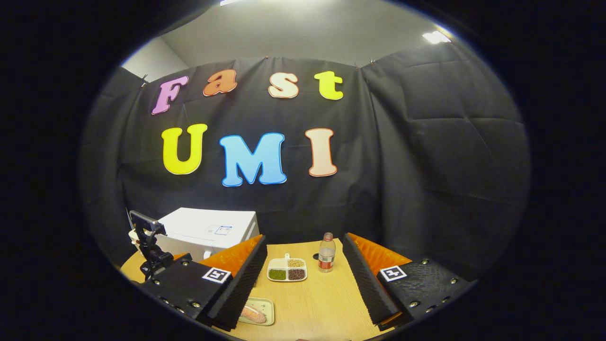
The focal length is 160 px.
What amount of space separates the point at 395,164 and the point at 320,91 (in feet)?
2.182

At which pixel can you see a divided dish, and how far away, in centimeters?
(286,270), 49.0 centimeters

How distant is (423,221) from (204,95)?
4.709ft

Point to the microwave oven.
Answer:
(203, 232)

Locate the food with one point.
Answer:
[252,313]

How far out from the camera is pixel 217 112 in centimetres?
68.8

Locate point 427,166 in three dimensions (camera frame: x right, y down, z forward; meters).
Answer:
(0.583, -0.038, 0.543)

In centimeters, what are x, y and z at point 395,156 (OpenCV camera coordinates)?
(49.2, -10.8, 71.1)

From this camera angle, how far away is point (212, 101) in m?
0.674

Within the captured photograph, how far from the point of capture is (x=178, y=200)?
650 mm

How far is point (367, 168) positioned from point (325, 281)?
701mm

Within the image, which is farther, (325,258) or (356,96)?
(356,96)

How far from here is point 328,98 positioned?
2.742 feet

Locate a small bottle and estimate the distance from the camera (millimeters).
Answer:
(325, 258), 449 millimeters

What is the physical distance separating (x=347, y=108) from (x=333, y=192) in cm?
59.9

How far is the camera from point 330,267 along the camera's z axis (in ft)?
1.524

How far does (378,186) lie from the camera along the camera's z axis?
32.99 inches

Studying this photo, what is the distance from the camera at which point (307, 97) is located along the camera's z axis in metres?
0.807

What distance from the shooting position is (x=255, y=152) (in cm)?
75.2

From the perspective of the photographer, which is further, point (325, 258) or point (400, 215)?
point (400, 215)

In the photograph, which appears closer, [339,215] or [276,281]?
[276,281]
